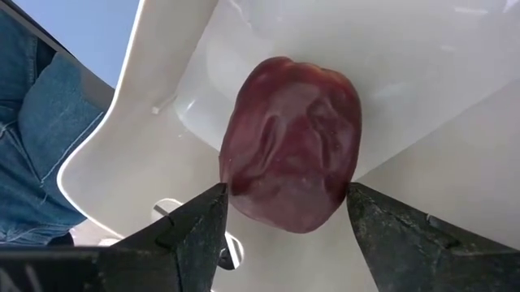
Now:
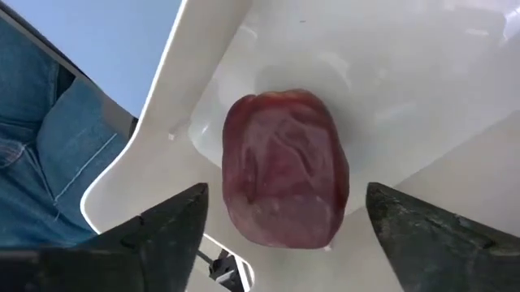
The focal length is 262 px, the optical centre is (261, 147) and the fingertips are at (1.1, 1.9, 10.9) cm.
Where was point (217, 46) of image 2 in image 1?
[202, 10]
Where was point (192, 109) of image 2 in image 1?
[178, 80]
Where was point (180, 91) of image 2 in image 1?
[162, 59]
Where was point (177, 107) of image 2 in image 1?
[161, 77]
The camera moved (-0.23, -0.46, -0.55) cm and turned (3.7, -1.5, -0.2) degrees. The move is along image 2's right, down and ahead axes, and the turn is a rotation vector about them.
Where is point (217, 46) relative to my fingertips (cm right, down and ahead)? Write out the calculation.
In image 1: (202, 10)
Lens distortion: small
Corrected for the turn = (202, 10) rotated by (-3.7, 1.5, 0.2) degrees = (211, 31)
Disparity in y = 31 - 46 = -15 px
Pixels from centre = 31 - 147 = -116 px
Depth = (focal length * move down - pixels from centre * move ahead) / disparity = (262 * (-0.46) - (-116) * (-0.55)) / (-15) = (-120.52 - 63.8) / (-15) = -184.32 / (-15) = 12.3 cm
Right of the camera = (x - centre x) * depth / focal length = (217 - 261) * 12.3 / 262 = -2.1 cm
Down from the camera = (y - centre y) * depth / focal length = (46 - 147) * 12.3 / 262 = -4.7 cm
Offset = (right, down, depth) - fingertips = (-2.1, -4.7, 12.3) - (1.1, 1.9, 10.9) = (-3.2, -6.6, 1.4) cm
Between the fingers? no
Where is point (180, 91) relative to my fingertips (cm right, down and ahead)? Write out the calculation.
In image 1: (162, 59)
Lens distortion: small
Corrected for the turn = (162, 59) rotated by (-3.7, 1.5, 0.2) degrees = (172, 78)
Disparity in y = 78 - 91 = -13 px
Pixels from centre = 78 - 147 = -69 px
Depth = (focal length * move down - pixels from centre * move ahead) / disparity = (262 * (-0.46) - (-69) * (-0.55)) / (-13) = (-120.52 - 37.95) / (-13) = -158.47 / (-13) = 12.2 cm
Right of the camera = (x - centre x) * depth / focal length = (180 - 261) * 12.2 / 262 = -3.8 cm
Down from the camera = (y - centre y) * depth / focal length = (91 - 147) * 12.2 / 262 = -2.6 cm
Offset = (right, down, depth) - fingertips = (-3.8, -2.6, 12.2) - (1.1, 1.9, 10.9) = (-4.9, -4.5, 1.3) cm
Between the fingers? no
